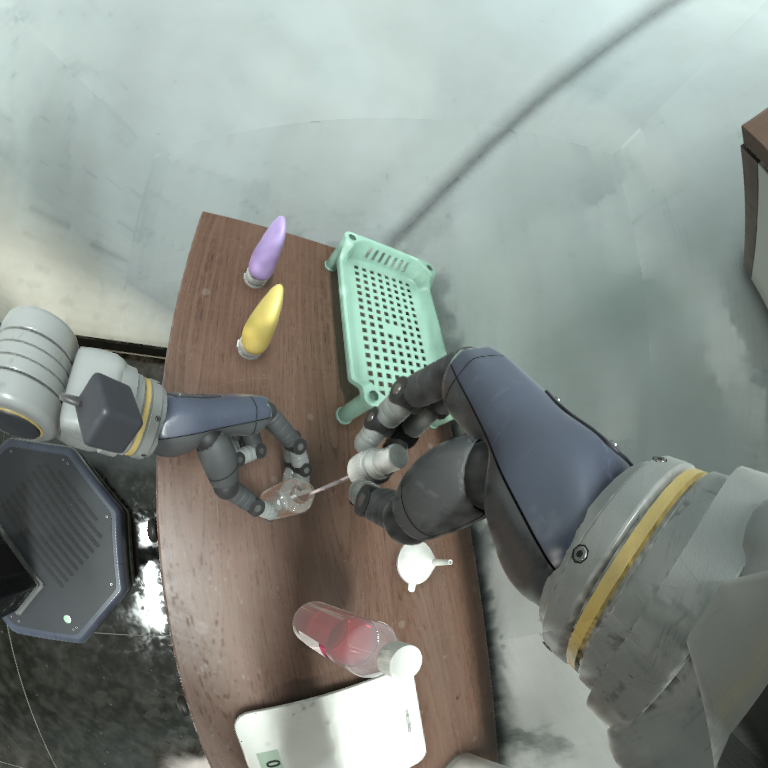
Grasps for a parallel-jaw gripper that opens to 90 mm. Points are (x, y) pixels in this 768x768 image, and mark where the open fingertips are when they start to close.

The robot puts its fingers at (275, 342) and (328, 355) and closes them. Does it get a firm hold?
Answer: No

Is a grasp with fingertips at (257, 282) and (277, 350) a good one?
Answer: Yes

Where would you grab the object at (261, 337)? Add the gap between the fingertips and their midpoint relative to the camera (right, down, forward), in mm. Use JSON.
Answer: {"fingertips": [[246, 314], [283, 315]], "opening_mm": 40, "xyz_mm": [-119, -70, 322]}

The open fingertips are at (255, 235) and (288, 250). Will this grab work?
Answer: Yes

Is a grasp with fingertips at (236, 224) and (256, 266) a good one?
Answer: No

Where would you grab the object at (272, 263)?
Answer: [[255, 242], [286, 241]]

